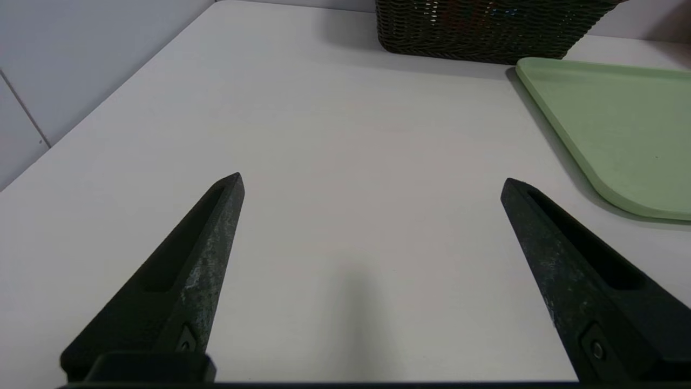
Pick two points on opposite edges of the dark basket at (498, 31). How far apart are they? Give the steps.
Actual size ≈ 24.1 cm
Edge pixels: (378, 32), (586, 32)
Apparent size = 586 - 378 = 208 px
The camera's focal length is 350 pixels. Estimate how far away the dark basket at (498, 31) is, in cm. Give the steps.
Distance = focal length · actual size / apparent size = 350 · 24.1 / 208 = 40.6 cm
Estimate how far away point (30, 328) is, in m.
0.171
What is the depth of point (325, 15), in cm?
54.0
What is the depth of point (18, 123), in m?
0.246
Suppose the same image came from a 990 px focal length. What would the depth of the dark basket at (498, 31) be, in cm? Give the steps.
Distance = focal length · actual size / apparent size = 990 · 24.1 / 208 = 114.7 cm
